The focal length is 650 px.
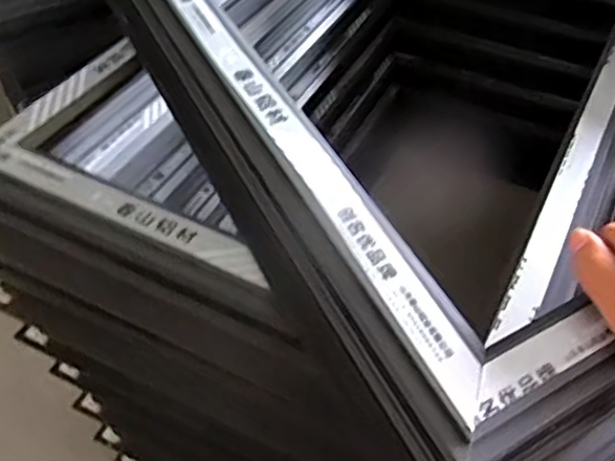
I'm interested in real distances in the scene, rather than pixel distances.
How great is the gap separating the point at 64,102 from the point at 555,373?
0.487 m

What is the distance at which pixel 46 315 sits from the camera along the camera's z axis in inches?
25.66

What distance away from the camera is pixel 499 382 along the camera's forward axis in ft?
1.053

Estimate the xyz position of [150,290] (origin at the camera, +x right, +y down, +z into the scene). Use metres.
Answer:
(-0.121, 0.046, 0.543)

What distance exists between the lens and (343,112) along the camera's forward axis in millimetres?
1208

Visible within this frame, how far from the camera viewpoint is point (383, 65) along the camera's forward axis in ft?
4.121

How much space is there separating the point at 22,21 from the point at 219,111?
0.634 meters

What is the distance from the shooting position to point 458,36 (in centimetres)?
117.1

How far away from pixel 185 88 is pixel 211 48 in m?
0.057

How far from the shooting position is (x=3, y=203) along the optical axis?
579mm

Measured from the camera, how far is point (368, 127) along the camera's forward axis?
1340mm

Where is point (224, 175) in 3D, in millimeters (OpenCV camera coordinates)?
(-60, -44, 508)

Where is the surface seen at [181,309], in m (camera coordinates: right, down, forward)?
(-0.095, 0.060, 0.537)

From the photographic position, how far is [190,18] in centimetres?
54.7

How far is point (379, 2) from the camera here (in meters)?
1.181
